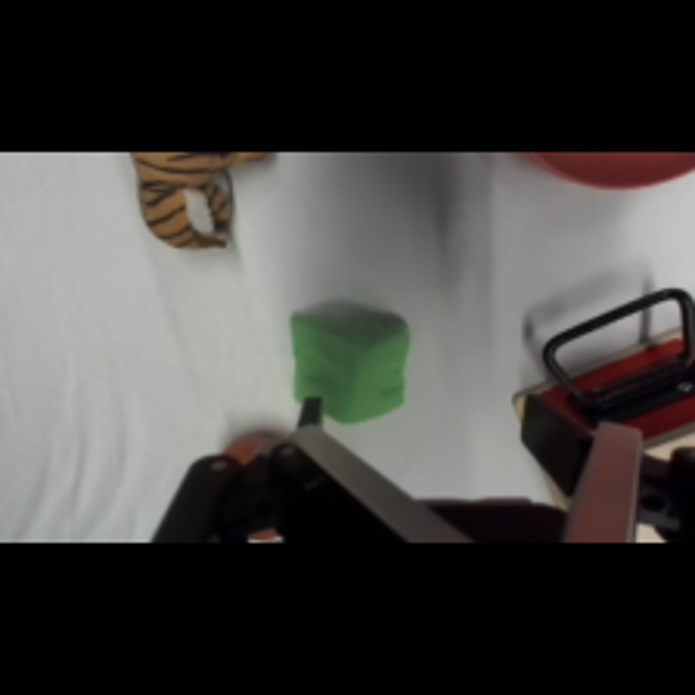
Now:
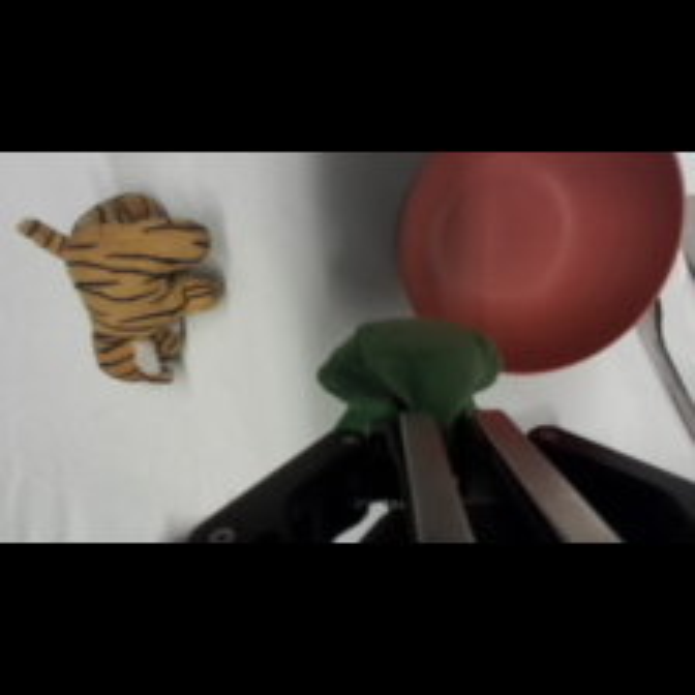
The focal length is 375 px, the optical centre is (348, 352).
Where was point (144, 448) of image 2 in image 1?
[198, 339]
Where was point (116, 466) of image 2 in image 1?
[170, 361]
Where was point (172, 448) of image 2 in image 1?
[226, 337]
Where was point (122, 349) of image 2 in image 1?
[172, 199]
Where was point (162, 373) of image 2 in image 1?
[216, 233]
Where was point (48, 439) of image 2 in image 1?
[99, 334]
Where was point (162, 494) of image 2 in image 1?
[220, 390]
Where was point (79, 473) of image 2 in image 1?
[133, 370]
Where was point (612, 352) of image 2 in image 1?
out of view
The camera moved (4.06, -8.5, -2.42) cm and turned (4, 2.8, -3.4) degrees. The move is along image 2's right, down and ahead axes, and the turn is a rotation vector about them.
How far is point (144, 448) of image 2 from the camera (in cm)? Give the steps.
In image 1: (198, 339)
Lens distortion: small
Corrected for the turn = (198, 339) rotated by (-4, -2.8, 3.4) degrees = (177, 356)
Parallax in y = 356 - 448 = -92 px
Pixels from centre = 356 - 352 = 4 px
Depth = (focal length · move down - pixels from centre · move ahead) / parallax = (375 · (-8.5) - 4 · (-2.42)) / (-92) = (-3187.5 - (-9.68)) / (-92) = -3177.82 / (-92) = 34.5 cm
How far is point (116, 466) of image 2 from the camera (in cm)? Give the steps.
In image 1: (170, 361)
Lens distortion: small
Corrected for the turn = (170, 361) rotated by (-4, -2.8, 3.4) degrees = (145, 376)
Parallax in y = 376 - 466 = -90 px
Pixels from centre = 376 - 352 = 24 px
Depth = (focal length · move down - pixels from centre · move ahead) / parallax = (375 · (-8.5) - 24 · (-2.42)) / (-90) = (-3187.5 - (-58.08)) / (-90) = -3129.42 / (-90) = 34.8 cm
